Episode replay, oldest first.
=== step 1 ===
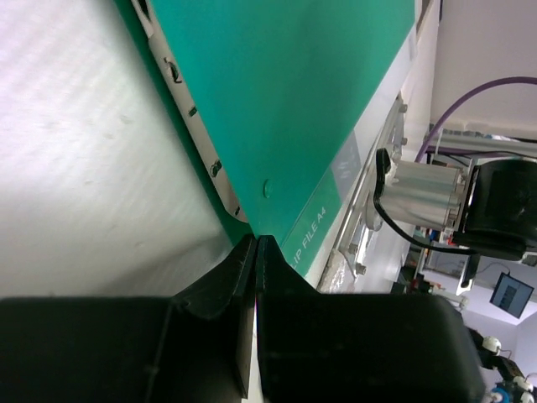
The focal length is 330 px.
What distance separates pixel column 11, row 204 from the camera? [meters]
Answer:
0.072
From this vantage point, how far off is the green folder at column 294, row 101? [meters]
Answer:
0.160
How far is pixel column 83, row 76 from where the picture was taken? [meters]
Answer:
0.079
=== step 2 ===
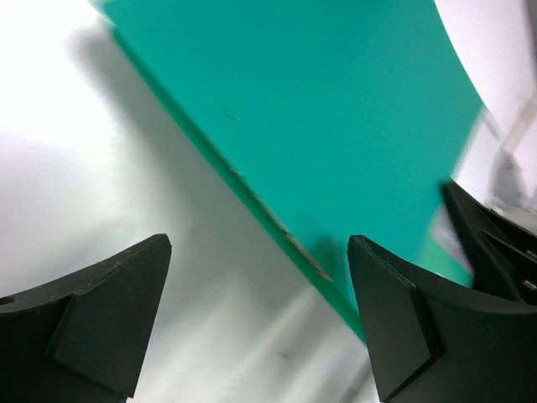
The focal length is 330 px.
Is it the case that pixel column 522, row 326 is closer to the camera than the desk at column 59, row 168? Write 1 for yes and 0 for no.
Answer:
1
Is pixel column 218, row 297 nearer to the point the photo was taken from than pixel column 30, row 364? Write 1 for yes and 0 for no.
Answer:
0
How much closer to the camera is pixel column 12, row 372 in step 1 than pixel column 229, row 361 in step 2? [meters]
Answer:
0.233
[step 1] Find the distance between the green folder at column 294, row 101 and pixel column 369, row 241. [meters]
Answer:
0.274
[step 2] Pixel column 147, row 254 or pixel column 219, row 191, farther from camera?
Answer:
pixel column 219, row 191
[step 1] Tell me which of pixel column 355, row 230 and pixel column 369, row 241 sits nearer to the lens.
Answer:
pixel column 355, row 230
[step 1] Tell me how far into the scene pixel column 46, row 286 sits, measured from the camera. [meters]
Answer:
0.083
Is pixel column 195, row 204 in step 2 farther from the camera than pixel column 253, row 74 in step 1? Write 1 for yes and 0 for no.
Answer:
1
